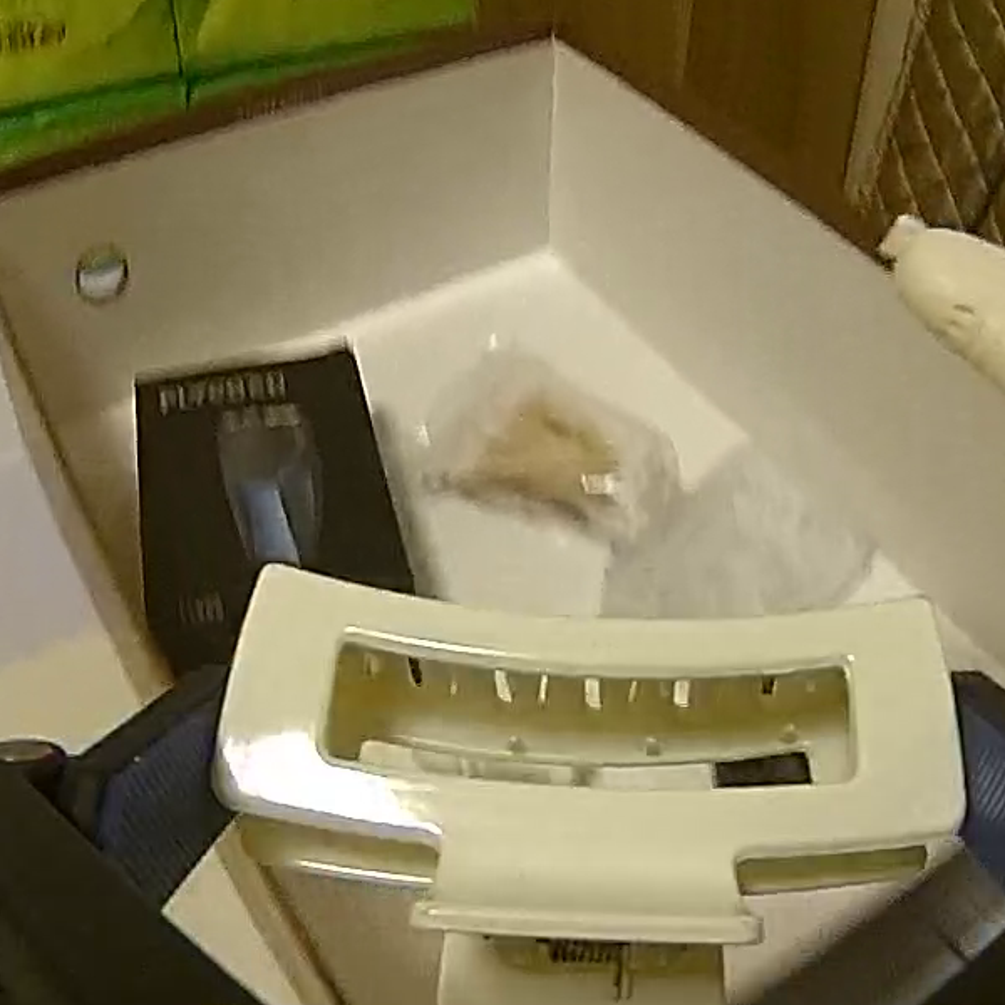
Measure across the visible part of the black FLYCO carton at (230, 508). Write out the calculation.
Real span ≈ 7.9 cm
Opposite edges: (141, 532), (383, 469)
Apparent span = sqrt((383 - 141)^2 + (532 - 469)^2) = 250 px
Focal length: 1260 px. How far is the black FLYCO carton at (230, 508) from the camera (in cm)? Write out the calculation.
Distance from the camera = focal length * real span / apparent span = 1260 * 7.9 / 250 = 39.8 cm
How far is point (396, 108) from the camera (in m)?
0.467
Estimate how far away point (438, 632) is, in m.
0.143
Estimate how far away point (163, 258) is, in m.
0.442
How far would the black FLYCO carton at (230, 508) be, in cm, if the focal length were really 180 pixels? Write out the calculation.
Distance from the camera = focal length * real span / apparent span = 180 * 7.9 / 250 = 5.7 cm
